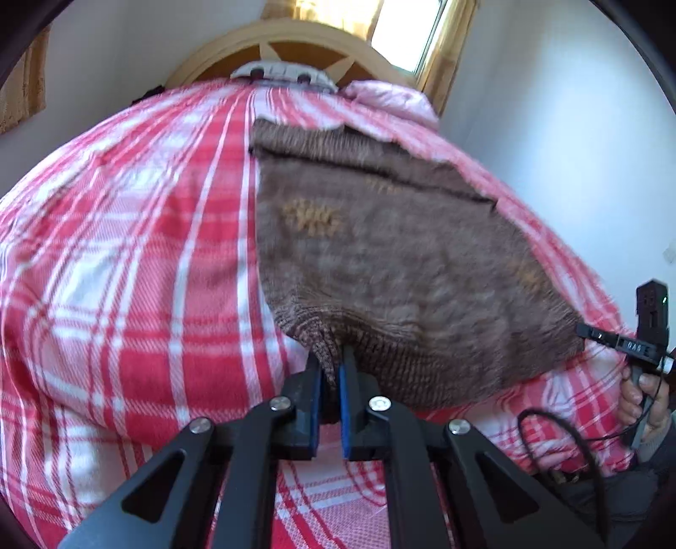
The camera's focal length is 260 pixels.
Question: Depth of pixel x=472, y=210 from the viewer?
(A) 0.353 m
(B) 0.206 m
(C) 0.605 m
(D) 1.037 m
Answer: (A)

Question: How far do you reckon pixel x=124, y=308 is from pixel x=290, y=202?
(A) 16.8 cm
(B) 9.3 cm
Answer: (A)

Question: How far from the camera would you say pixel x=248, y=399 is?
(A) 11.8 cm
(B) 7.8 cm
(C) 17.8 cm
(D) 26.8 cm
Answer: (A)

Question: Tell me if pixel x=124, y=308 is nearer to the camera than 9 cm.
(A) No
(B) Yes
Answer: (A)

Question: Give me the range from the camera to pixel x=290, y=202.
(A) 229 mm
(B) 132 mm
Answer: (A)

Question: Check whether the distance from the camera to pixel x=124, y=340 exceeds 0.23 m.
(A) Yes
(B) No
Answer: (B)

